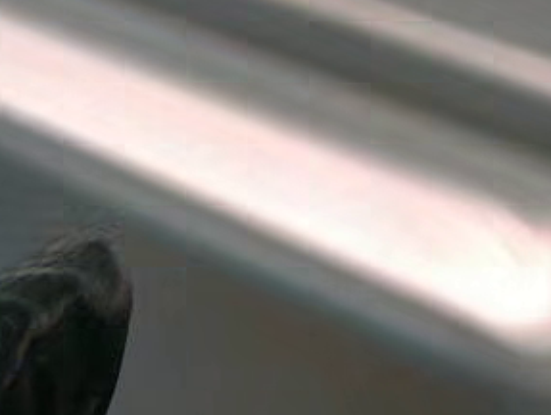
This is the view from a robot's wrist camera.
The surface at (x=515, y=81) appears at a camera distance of 14.0 cm.
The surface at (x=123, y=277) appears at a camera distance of 10.2 cm.
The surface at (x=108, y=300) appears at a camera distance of 9.5 cm.
